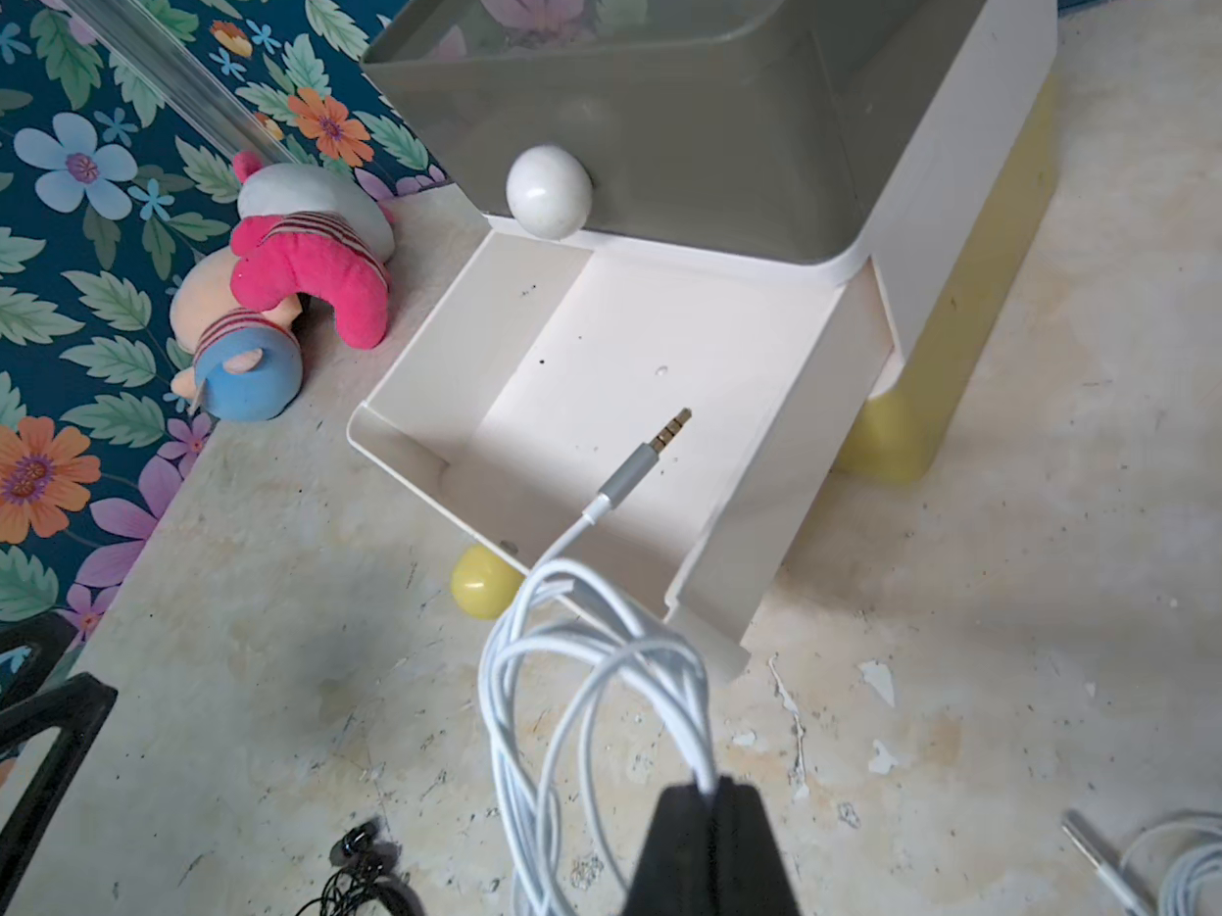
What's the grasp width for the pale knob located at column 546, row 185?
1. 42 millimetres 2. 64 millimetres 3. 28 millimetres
3.

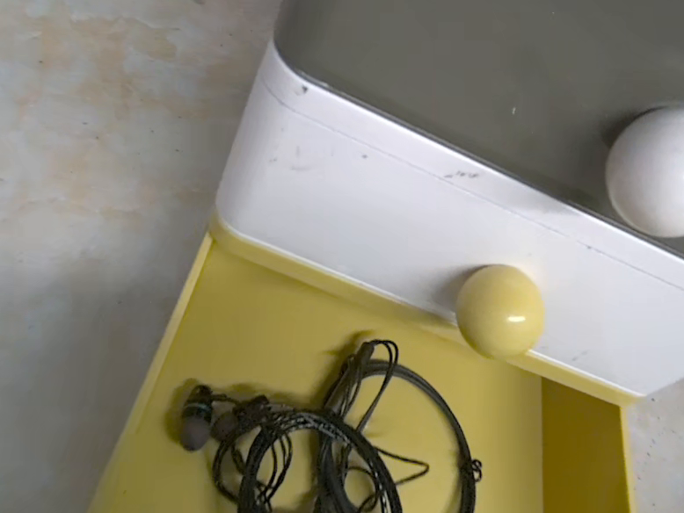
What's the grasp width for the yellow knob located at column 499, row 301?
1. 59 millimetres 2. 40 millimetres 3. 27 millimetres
3.

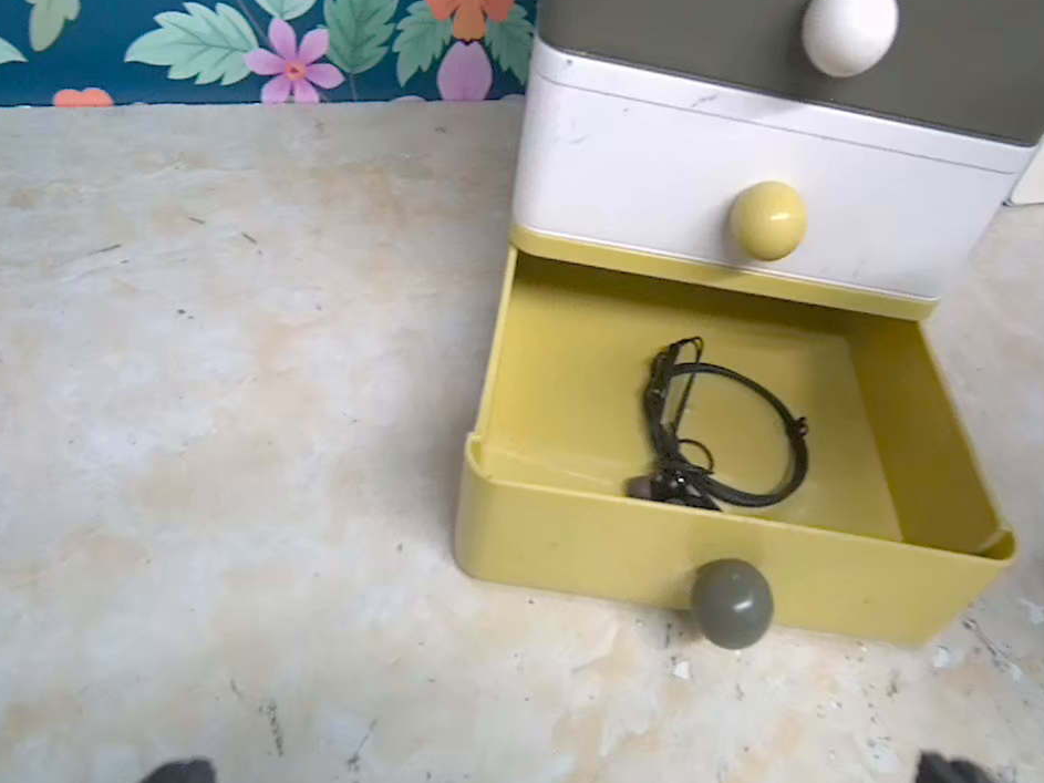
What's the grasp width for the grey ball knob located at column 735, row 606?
27 millimetres

